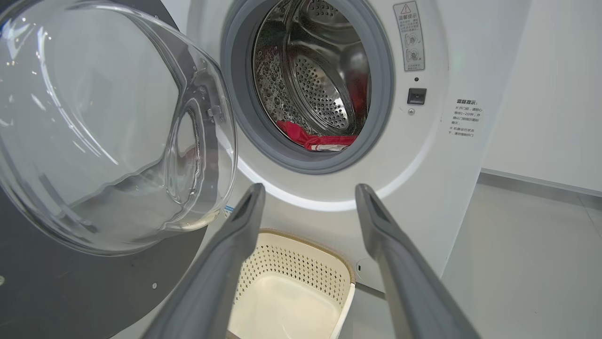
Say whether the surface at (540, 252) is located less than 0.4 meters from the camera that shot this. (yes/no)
No
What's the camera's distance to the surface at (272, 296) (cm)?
53.9
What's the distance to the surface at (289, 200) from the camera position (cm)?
49.7
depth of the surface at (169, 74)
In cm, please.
23.8
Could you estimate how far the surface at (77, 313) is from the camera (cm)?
19.1
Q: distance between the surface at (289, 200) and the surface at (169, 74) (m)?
0.329
